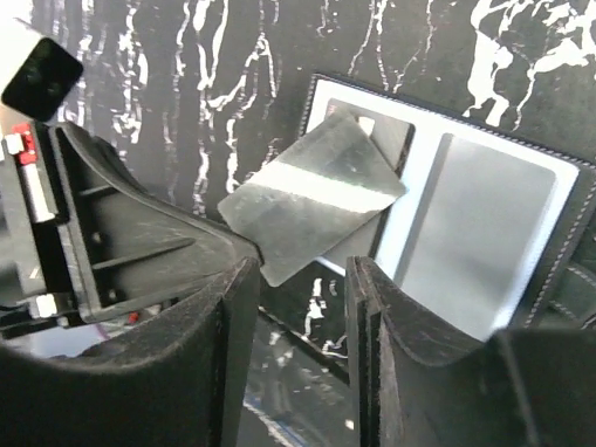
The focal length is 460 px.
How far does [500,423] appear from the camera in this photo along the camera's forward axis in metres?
0.041

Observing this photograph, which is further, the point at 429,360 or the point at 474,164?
the point at 474,164

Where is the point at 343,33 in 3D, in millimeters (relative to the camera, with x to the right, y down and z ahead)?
(25, -104, 248)

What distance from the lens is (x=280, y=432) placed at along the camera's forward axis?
1.073 ft

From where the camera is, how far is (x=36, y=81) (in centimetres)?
24.9

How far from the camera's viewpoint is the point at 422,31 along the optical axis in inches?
8.50

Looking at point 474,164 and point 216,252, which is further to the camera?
point 216,252

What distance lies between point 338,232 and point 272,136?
9.0cm

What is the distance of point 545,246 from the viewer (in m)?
0.182

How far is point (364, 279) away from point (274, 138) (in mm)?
192

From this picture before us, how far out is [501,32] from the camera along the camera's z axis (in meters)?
0.190

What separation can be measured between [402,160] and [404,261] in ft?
0.164

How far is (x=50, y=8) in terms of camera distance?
51.1cm

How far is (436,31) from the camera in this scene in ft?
0.691

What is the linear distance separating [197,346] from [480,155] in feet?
0.518

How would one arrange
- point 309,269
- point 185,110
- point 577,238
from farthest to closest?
point 185,110 → point 309,269 → point 577,238

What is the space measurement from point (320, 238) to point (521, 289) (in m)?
0.100

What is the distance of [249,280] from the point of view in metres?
0.137

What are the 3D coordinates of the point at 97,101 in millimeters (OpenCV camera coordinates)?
(-196, -120, 459)

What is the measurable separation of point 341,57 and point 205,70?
0.413ft

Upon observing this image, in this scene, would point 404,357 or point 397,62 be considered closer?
point 404,357

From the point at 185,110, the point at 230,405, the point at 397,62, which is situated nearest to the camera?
the point at 230,405

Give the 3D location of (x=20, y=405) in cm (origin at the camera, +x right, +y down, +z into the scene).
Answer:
(-2.2, 1.5, 3.9)
